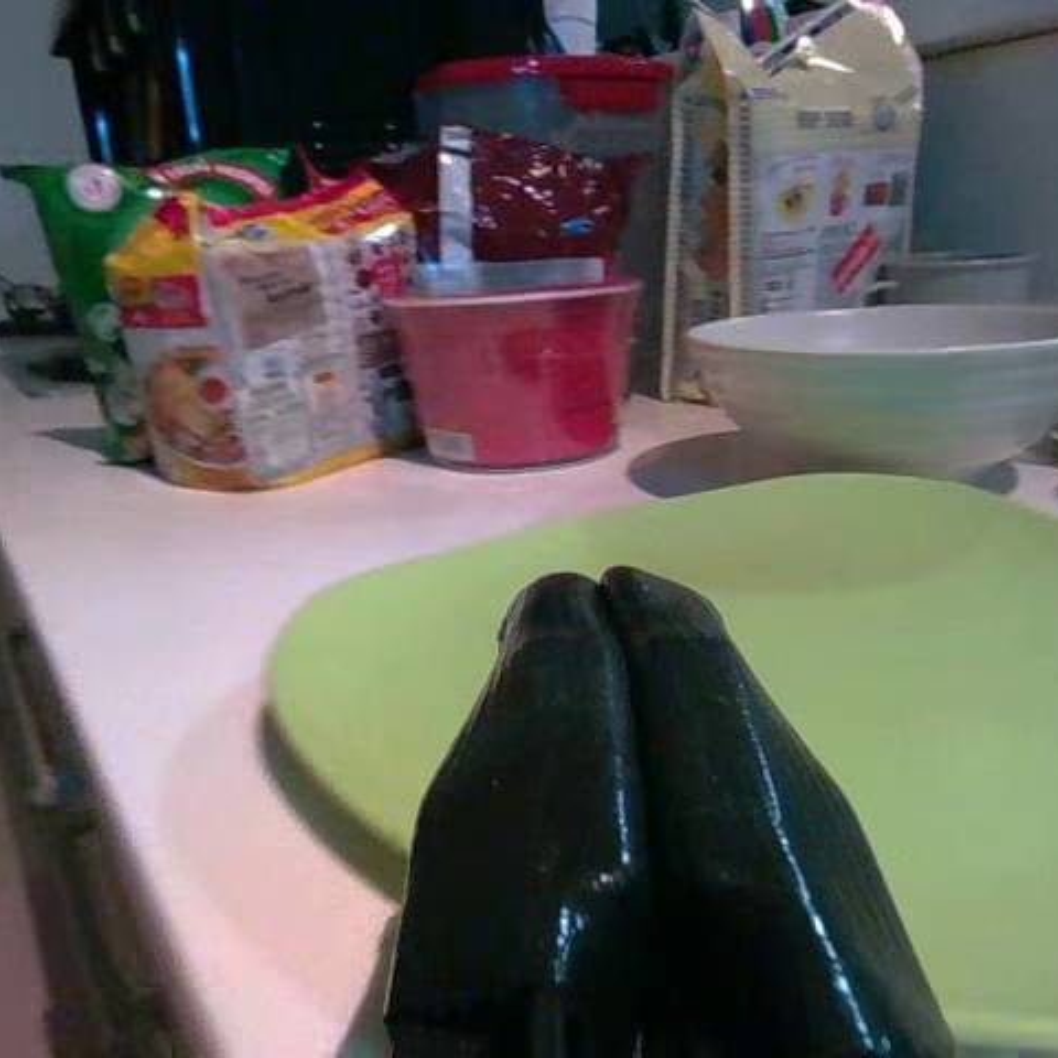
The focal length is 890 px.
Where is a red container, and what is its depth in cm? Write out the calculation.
Pixel: (516, 375)
Opposite edges: (412, 385), (628, 370)
Span in the image = √((628 - 412)² + (385 - 370)²) = 217 px
Real span ≈ 11.2 cm
Distance = focal length × real span / span in the image = 890 × 11.2 / 217 = 45.9 cm
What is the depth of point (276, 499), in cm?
43.1
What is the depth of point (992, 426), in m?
0.318
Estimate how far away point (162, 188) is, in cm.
49.8
